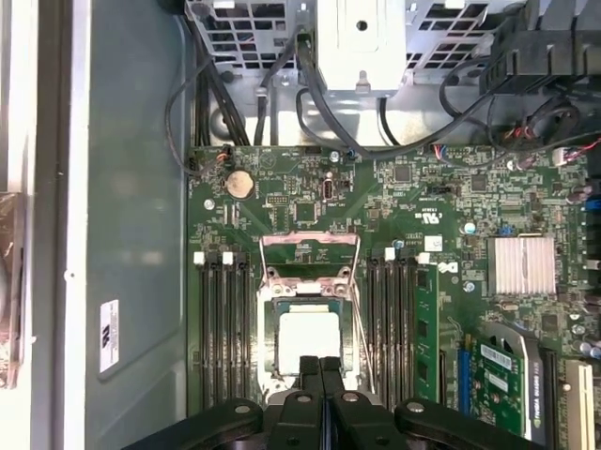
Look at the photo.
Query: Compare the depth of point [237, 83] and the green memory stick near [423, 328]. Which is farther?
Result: That would be point [237, 83].
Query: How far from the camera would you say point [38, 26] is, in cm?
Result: Around 13.3 centimeters.
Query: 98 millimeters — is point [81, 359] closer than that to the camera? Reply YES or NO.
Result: NO
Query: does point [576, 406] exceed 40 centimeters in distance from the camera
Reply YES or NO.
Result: NO
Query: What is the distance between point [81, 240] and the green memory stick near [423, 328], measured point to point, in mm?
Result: roughly 217 millimeters
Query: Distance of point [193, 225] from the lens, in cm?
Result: The depth is 28.0 centimeters.
